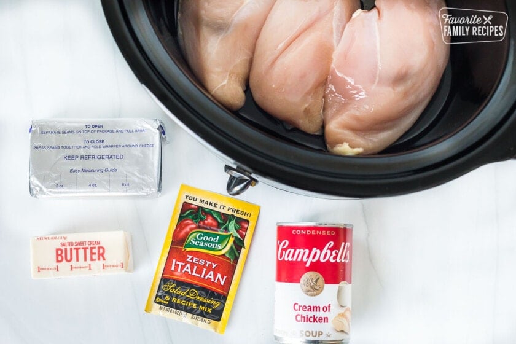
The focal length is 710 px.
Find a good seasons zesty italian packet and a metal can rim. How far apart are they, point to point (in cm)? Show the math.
Good seasons zesty italian packet: at (203, 258), depth ≈ 62.7 cm
Metal can rim: at (316, 224), depth ≈ 57.4 cm
Difference in the image plane ≈ 10.2 cm
Depth difference = 62.7 - 57.4 = 5.3 cm
Total distance = sqrt(difference in the image plane^2 + depth difference^2) = sqrt(10.2^2 + 5.3^2) = 11.5 cm
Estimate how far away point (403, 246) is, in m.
0.632
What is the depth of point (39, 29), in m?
0.629
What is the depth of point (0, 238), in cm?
62.5
